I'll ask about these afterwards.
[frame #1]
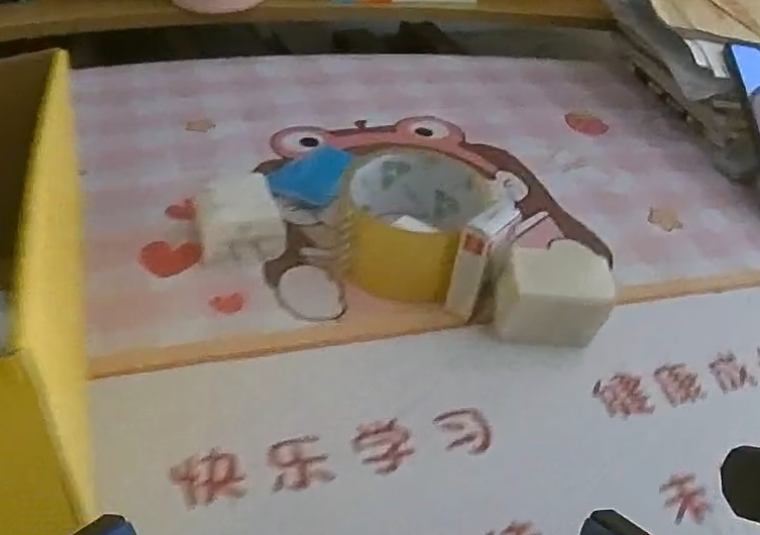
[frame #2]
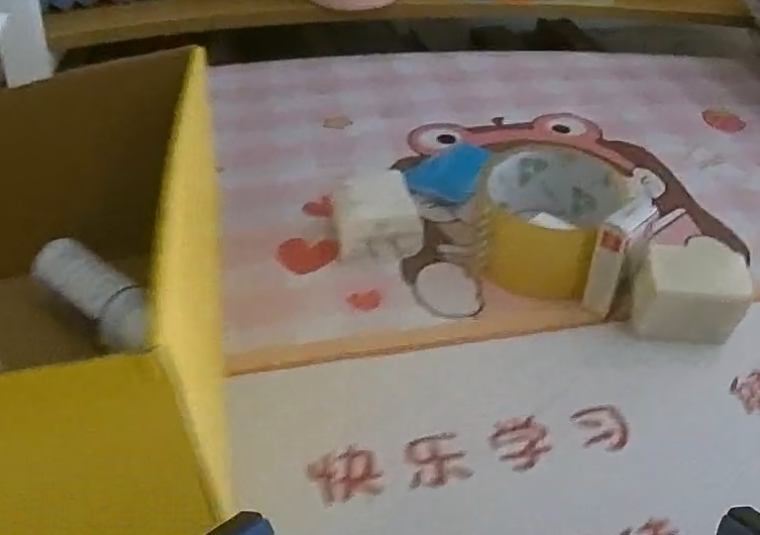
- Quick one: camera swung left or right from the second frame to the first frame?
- right
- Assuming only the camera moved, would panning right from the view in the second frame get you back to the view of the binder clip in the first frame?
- yes
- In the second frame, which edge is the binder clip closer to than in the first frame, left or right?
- right
